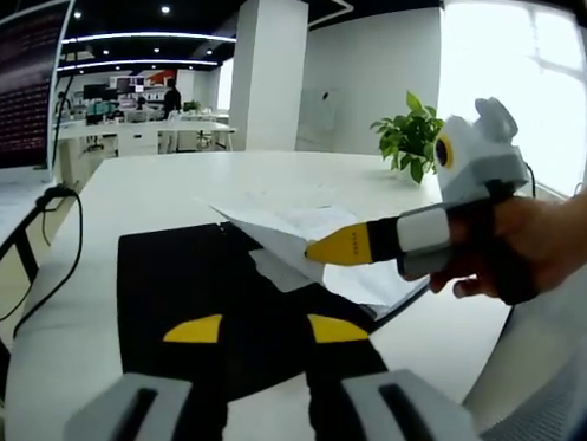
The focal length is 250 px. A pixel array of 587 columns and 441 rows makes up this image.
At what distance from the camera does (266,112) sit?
279.2 centimetres

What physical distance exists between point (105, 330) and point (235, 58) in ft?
11.375

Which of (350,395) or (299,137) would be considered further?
(299,137)

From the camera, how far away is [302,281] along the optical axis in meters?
0.330

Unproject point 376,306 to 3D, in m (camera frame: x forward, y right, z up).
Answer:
(0.289, 0.106, -0.109)

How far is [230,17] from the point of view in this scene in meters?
3.394

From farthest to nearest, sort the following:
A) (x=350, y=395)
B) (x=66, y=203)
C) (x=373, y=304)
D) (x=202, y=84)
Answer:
(x=202, y=84) → (x=66, y=203) → (x=373, y=304) → (x=350, y=395)

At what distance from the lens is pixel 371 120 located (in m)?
2.806

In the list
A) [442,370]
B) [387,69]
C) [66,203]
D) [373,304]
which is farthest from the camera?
[387,69]

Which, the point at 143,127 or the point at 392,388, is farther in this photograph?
the point at 143,127

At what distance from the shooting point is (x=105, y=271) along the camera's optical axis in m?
0.269

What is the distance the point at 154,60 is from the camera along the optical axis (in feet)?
15.543

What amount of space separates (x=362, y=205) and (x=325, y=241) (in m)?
0.509

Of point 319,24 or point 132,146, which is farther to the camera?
point 319,24

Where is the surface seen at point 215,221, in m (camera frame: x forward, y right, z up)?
(0.456, -0.148, -0.003)

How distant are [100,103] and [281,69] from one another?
3.954 metres

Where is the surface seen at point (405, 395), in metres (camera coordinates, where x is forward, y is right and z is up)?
(0.054, 0.035, -0.052)

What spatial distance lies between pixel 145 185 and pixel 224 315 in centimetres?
50.2

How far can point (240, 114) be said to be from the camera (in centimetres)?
281.8

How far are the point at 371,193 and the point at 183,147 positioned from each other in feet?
14.881

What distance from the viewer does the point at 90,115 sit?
3526 millimetres

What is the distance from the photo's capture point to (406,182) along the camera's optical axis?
0.991 m

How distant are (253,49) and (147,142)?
162.9 cm
